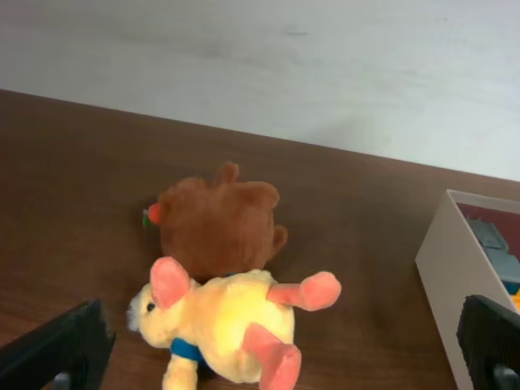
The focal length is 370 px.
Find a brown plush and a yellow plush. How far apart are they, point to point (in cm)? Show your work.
Brown plush: at (218, 221), depth ≈ 29.1 cm
Yellow plush: at (226, 323), depth ≈ 21.8 cm
Gap across the image ≈ 5.7 cm
Depth gap = 29.1 - 21.8 = 7.3 cm
Total distance = sqrt(gap across the image^2 + depth gap^2) = sqrt(5.7^2 + 7.3^2) = 9.3 cm
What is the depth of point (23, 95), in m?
0.61
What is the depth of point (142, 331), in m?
0.25
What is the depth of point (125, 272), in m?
0.32
